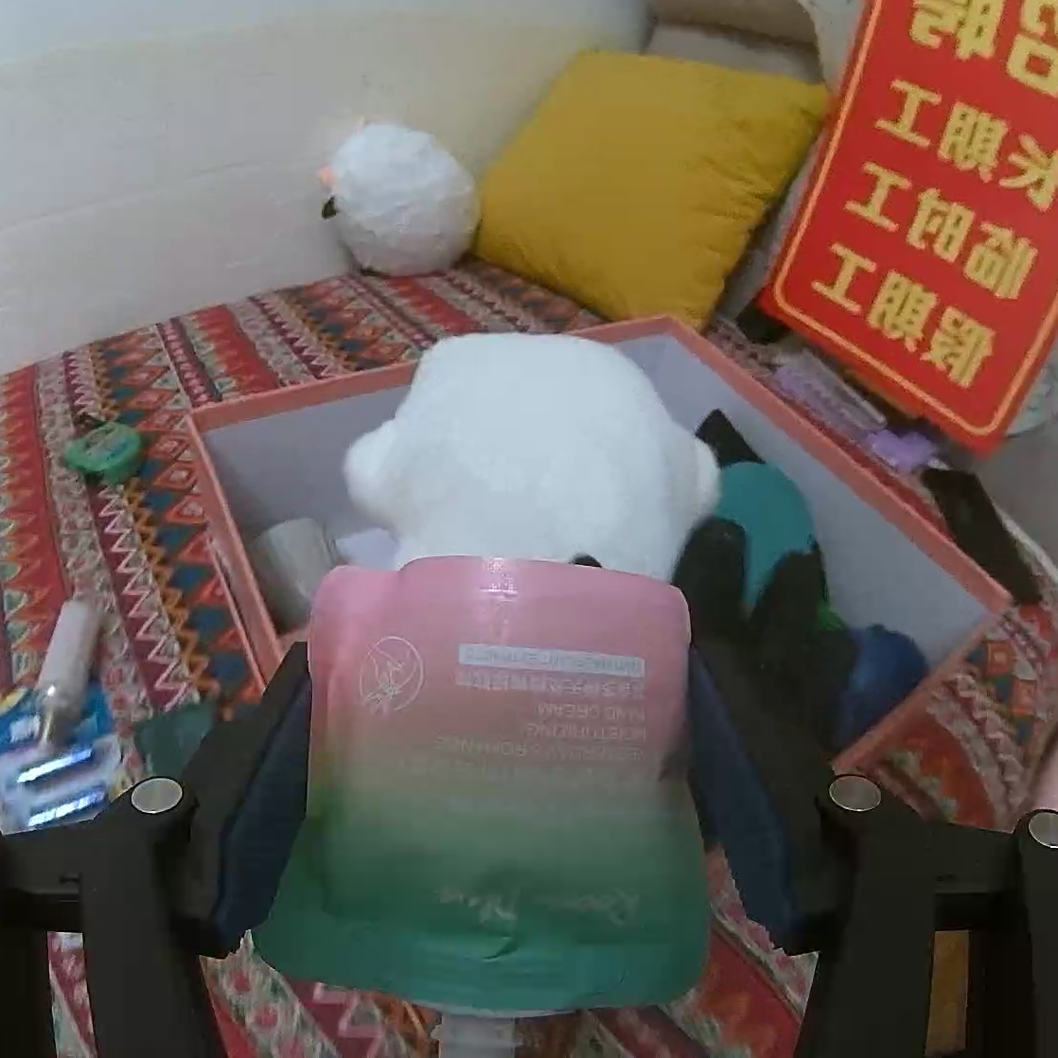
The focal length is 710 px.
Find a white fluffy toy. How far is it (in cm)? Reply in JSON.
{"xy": [546, 449], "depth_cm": 28.6}
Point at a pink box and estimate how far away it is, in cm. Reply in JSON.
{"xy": [273, 449], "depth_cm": 38.2}
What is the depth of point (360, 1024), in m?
0.227
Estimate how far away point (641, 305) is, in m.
0.703
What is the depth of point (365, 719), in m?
0.085
